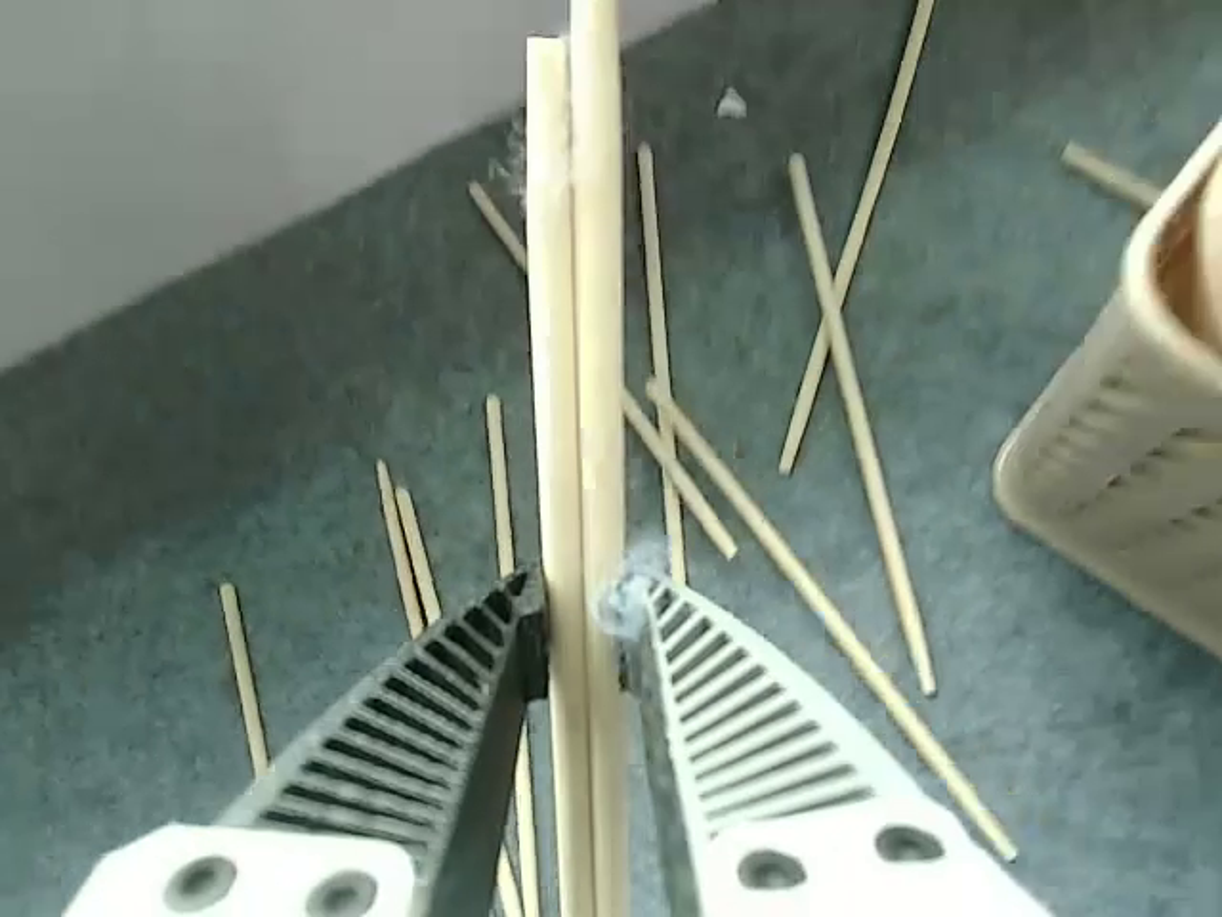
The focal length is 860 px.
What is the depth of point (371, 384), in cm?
36.5
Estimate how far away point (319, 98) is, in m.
0.339
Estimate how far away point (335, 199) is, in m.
0.390
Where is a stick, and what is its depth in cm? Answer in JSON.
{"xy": [783, 554], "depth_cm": 30.2}
